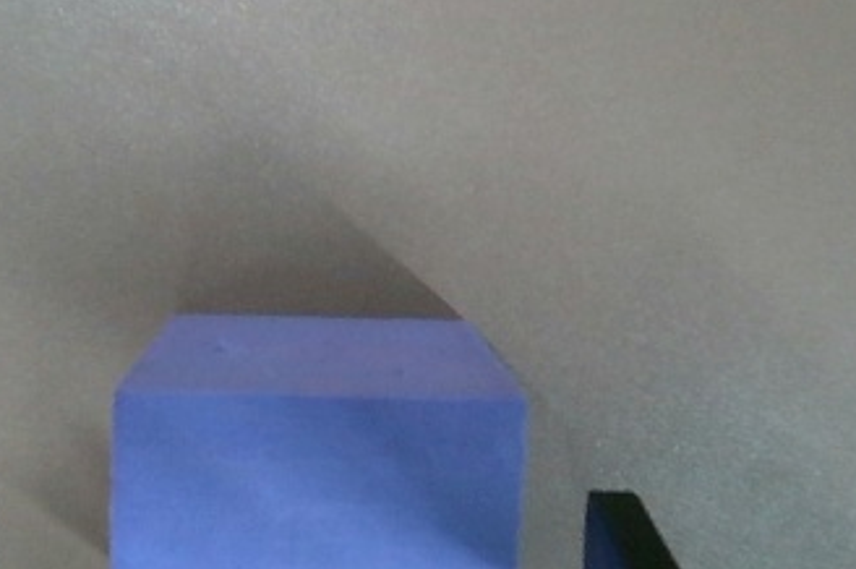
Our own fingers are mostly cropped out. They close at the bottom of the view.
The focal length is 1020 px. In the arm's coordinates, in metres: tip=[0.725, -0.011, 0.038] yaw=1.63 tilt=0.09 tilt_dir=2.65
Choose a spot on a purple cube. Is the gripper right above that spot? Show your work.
Purple cube: at (311, 549)
Spot straight below the gripper: (286, 547)
Gap right in the image ≈ 0.003 m
Gap up in the image ≈ 0.006 m
Image right, in the arm's axes = (cos(yaw), sin(yaw)) = (cos(1.63), sin(1.63)) = (-0.059, 0.998)
Image up, in the arm's axes = (-sin(yaw), cos(yaw)) = (-0.998, -0.059)
Move = gap right × image right + gap up × image up = 0.003 × (-0.059, 0.998) + 0.006 × (-0.998, -0.059) = (-0.006, 0.003) m
Goal = tip + move = (0.725, -0.011) + (-0.006, 0.003) = (0.719, -0.008) m
Length of the move = √((-0.006)² + 0.003²) = 0.007 m
Lined up (within 0.02 m)? 0.007 < 0.02, so yes
